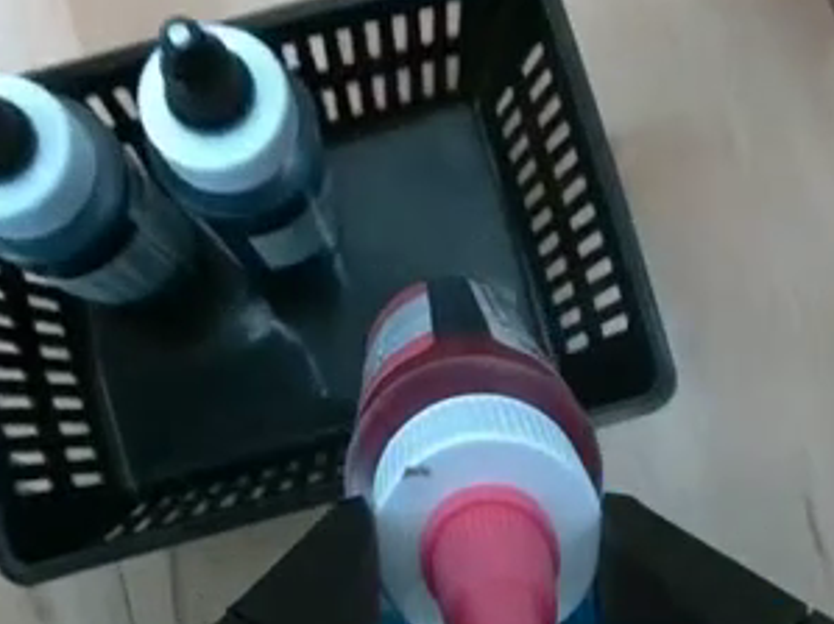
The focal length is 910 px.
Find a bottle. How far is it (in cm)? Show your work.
Pixel: (59, 207)
Edges: (5, 256), (83, 112)
Span in the image = √((83 − 5)² + (256 − 112)²) = 164 px
Actual span ≈ 3.2 cm
Distance = focal length × actual span ÷ span in the image = 910 × 3.2 ÷ 164 = 17.8 cm
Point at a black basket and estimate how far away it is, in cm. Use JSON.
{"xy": [154, 444], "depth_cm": 24.9}
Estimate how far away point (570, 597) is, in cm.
10.1
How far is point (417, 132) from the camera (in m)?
0.259
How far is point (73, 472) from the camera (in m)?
0.229
